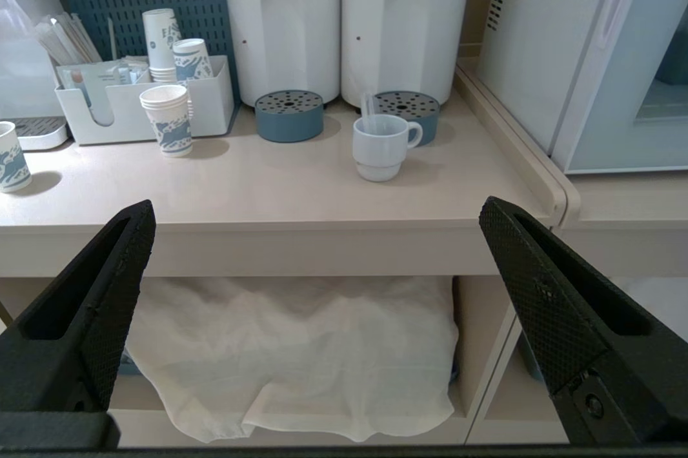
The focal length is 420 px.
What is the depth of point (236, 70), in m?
0.822
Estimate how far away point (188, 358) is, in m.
0.870
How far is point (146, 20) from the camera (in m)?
0.713
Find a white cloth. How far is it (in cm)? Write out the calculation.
Pixel: (291, 348)
Opposite edges: (134, 360), (452, 359)
Apparent size = √((452 − 134)² + (360 − 359)²) = 318 px
Actual size ≈ 64.3 cm
Distance = focal length × actual size / apparent size = 420 × 64.3 / 318 = 84.9 cm
